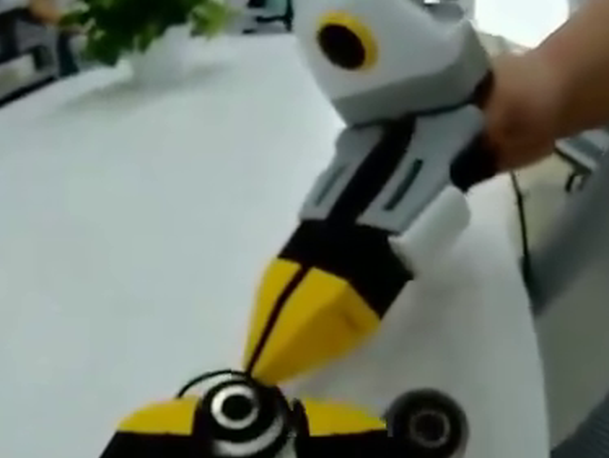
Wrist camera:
What's the range from the camera to the point at (23,452)? Answer in a sentence.
The distance between the lens and the point at (23,452) is 10.0 cm.
Do you think the point at (92,140) or the point at (525,238) is closer to the camera? Answer in a sentence.
Of the point at (92,140) and the point at (525,238), the lower depth value goes to the point at (525,238).
What's the difference between how far the point at (43,51) is and how far the point at (21,191) is from the camera? Answer in a sentence.
In this image, the point at (43,51) is behind the point at (21,191) by roughly 153.5 cm.
how far away is the point at (92,140) from the point at (43,51)
Answer in a sentence.
A straight line from the point at (43,51) to the point at (92,140) would be 251.6 cm long.
